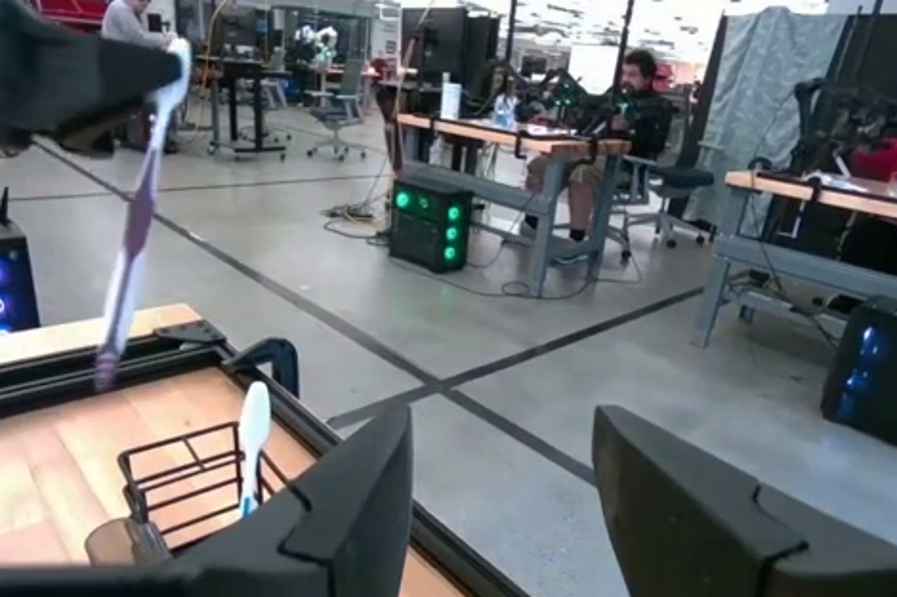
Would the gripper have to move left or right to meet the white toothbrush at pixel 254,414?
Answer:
I'm going with left.
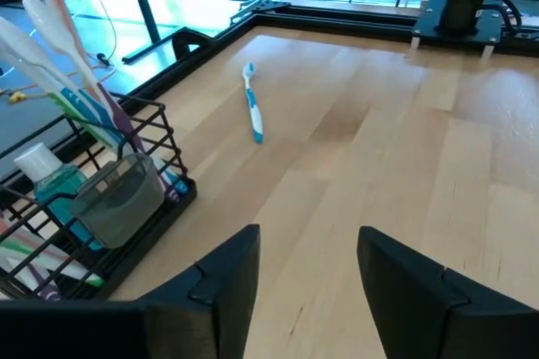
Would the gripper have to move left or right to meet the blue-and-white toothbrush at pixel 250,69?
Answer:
I'm going with left.
